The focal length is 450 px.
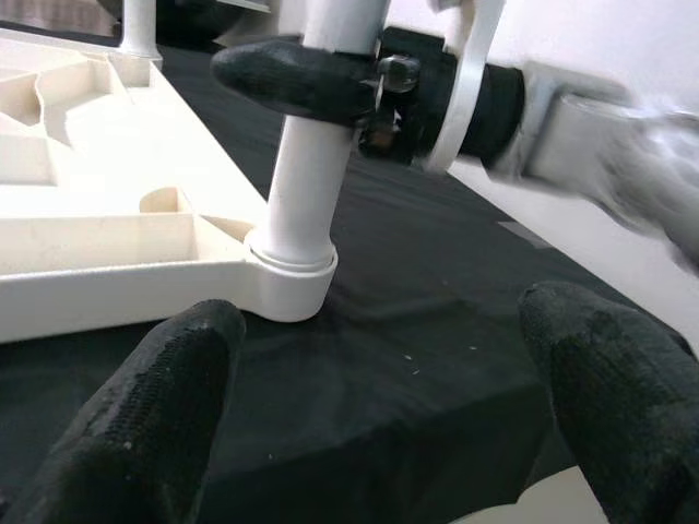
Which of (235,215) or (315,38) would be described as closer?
(315,38)

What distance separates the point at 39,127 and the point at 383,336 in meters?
0.301

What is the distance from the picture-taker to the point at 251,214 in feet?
0.960

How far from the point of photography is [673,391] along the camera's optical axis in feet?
0.203

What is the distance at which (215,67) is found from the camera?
196 mm

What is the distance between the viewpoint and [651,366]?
66mm

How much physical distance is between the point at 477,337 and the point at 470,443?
0.074 metres

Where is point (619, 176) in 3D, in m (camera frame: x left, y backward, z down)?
(-0.116, -0.194, -0.037)

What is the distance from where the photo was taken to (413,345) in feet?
0.936

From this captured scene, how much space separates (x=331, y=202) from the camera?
0.807 feet

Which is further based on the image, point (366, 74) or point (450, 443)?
point (450, 443)

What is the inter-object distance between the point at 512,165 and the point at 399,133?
60mm

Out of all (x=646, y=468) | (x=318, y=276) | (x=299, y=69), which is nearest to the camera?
(x=646, y=468)

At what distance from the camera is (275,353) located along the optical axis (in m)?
0.243

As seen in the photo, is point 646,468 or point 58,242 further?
point 58,242

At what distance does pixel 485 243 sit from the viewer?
48.8 centimetres

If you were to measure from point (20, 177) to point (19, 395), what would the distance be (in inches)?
7.67

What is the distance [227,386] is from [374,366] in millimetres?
181

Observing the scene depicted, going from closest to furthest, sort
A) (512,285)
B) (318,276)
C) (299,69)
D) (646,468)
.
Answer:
(646,468) → (299,69) → (318,276) → (512,285)

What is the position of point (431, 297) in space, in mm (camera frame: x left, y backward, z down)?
(-59, -345, 29)

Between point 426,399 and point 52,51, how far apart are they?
54.8 cm

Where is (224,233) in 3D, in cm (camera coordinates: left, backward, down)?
(7.8, -26.3, -1.6)

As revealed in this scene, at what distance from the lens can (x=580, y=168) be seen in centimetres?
20.5
